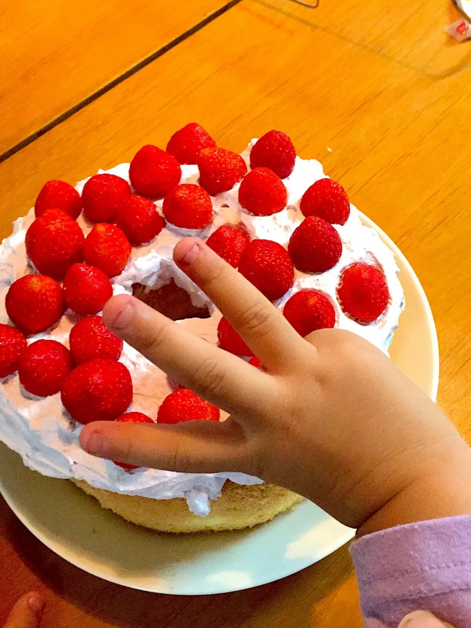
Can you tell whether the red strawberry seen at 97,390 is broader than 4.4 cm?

No.

